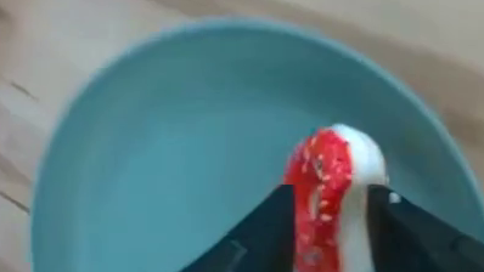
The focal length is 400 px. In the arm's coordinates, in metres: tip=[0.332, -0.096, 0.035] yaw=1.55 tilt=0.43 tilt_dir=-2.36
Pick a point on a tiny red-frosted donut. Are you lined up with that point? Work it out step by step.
Tiny red-frosted donut: at (325, 208)
Where the gripper would land: (339, 206)
Gap right in the image ≈ -0.002 m
Gap up in the image ≈ 0.001 m
Image right, in the arm's axes = (cos(yaw), sin(yaw)) = (cos(1.55), sin(1.55)) = (0.021, 1.000)
Image up, in the arm's axes = (-sin(yaw), cos(yaw)) = (-1.000, 0.021)
Move = gap right × image right + gap up × image up = -0.002 × (0.021, 1.000) + 0.001 × (-1.000, 0.021) = (-0.001, -0.002) m
New position = tip + move = (0.332, -0.096) + (-0.001, -0.002) = (0.331, -0.098) m
Distance to move = √((-0.001)² + (-0.002)²) = 0.002 m
Lined up (within 0.02 m)? 0.002 < 0.02, so yes
